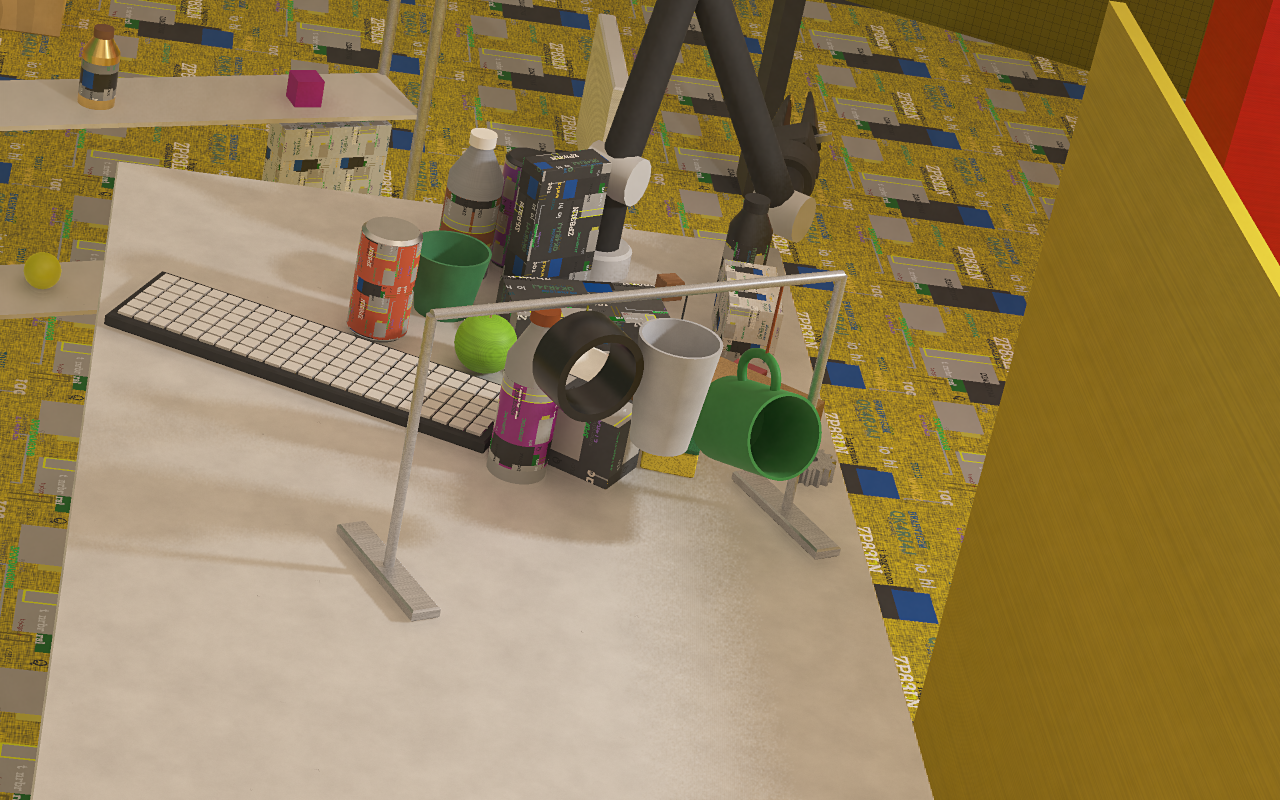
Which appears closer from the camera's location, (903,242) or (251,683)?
(251,683)

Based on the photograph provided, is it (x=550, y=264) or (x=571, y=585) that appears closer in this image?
(x=571, y=585)

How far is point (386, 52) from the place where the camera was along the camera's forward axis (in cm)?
505.8

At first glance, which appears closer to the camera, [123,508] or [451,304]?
[123,508]

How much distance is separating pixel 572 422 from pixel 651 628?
29.5 cm

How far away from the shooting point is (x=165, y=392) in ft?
10.67

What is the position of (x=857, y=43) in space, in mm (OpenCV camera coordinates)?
(443, -725, 6506)

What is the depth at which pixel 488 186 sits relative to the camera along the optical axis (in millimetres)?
3549

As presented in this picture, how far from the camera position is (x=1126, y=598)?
134.13 inches

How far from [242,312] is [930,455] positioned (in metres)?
1.81

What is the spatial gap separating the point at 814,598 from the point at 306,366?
1.961 ft

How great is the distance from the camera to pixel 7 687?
13.037ft

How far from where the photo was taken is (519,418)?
3.19 m

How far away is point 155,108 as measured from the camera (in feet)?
15.75

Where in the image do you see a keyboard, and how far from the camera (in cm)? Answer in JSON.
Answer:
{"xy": [309, 358], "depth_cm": 333.7}

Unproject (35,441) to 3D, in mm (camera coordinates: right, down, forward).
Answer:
(-853, 59, 4511)

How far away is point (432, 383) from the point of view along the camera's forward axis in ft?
10.95

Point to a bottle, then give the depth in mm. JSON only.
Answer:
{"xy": [523, 411], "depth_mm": 3182}

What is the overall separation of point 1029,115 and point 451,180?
2958mm
